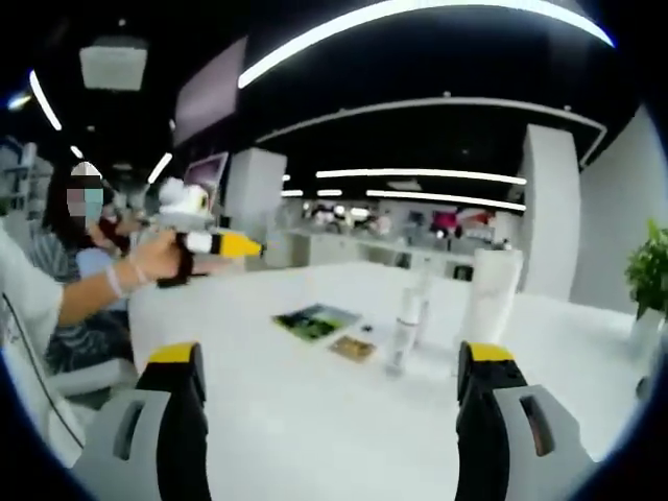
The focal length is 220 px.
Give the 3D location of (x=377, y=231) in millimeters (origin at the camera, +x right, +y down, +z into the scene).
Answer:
(1116, -441, 5421)

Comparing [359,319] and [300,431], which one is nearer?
[300,431]

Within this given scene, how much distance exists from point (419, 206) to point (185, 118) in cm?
540.7

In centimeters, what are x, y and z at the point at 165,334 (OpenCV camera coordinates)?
(-26.8, 13.8, 26.3)

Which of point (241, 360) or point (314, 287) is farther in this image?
point (314, 287)

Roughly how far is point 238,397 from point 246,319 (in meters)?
0.208

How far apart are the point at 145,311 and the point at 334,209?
532.2 cm

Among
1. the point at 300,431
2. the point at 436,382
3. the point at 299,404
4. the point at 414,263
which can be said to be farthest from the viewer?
the point at 414,263

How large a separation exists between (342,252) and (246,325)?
8.792 feet

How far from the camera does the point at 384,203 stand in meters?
5.664

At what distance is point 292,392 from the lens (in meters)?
0.216

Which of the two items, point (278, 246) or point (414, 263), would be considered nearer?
point (414, 263)

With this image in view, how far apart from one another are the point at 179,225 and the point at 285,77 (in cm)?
310.3

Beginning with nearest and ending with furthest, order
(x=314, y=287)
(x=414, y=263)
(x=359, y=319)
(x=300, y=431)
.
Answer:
1. (x=300, y=431)
2. (x=359, y=319)
3. (x=314, y=287)
4. (x=414, y=263)

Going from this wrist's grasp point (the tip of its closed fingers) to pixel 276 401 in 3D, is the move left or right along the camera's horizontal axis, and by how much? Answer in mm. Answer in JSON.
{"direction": "left", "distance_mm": 73}

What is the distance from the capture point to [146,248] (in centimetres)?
24.1

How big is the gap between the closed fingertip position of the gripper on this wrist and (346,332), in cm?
28.6

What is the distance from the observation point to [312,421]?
176 mm

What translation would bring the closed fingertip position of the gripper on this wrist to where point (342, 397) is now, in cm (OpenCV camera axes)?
(0.1, 11.8, 9.1)

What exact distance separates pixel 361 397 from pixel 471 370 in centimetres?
19.7

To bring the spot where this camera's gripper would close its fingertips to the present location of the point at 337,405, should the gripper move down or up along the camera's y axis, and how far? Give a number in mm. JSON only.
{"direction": "down", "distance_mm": 120}

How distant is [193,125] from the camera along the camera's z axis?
68.7 centimetres

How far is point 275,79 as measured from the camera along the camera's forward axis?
236.1cm

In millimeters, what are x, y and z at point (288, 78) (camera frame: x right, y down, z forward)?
(-595, -2324, 2335)

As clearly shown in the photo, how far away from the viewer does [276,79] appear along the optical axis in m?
2.358

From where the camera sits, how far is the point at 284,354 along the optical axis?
29.7cm

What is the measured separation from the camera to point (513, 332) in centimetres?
37.5
